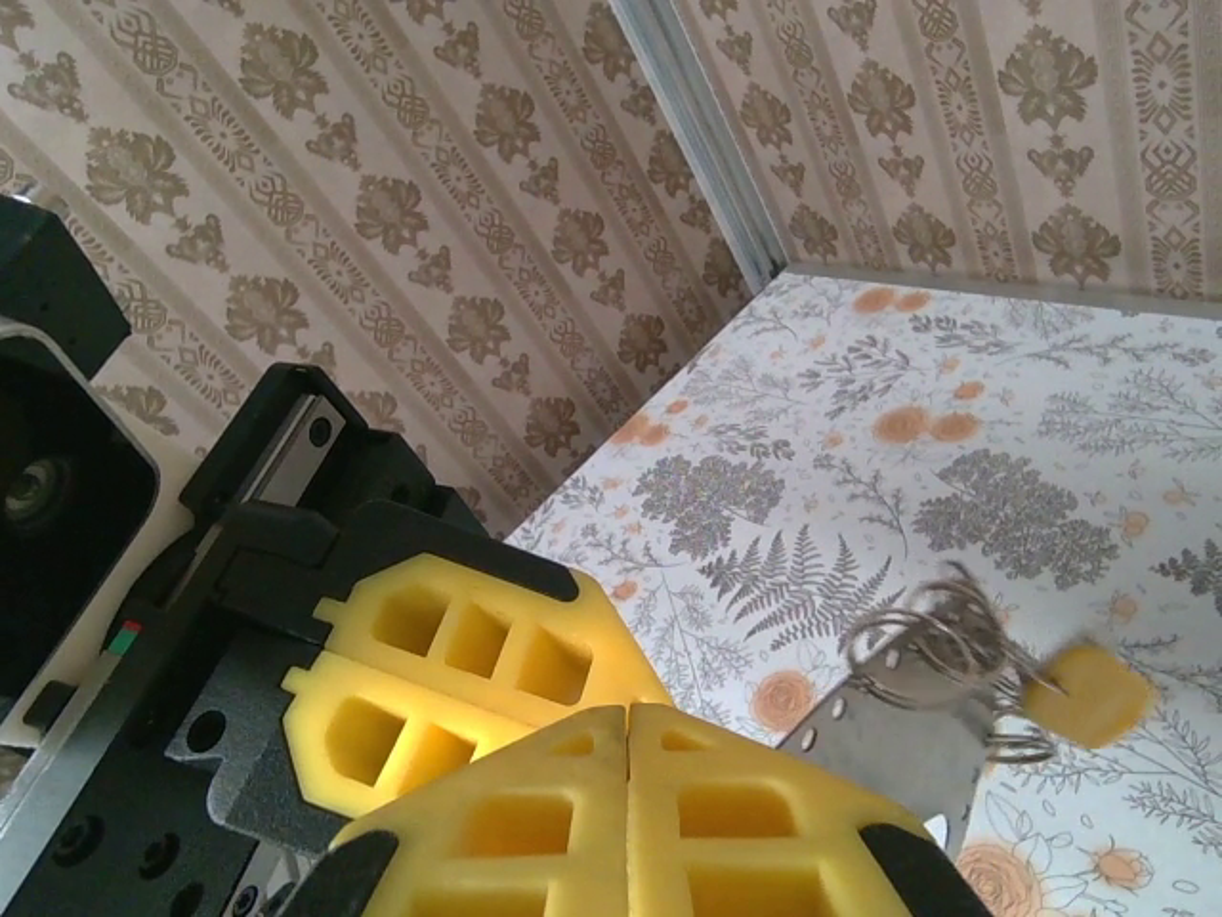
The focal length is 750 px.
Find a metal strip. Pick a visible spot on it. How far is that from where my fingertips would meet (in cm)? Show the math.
Where the fingertips would meet: pixel (626, 742), depth ≈ 9.3 cm
Metal strip: pixel (659, 39), depth ≈ 73.7 cm
Forward = object depth - fingertip depth = 73.7 - 9.3 = 64.4 cm
Right of the fingertips ≈ 4.2 cm
Down from the fingertips ≈ -45.2 cm
Distance = sqrt(forward^2 + right^2 + down^2) = sqrt(64.4^2 + 4.2^2 + (-45.2)^2) = 78.8 cm
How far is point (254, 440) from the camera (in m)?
0.140
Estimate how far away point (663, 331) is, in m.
0.864
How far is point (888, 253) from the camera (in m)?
0.753
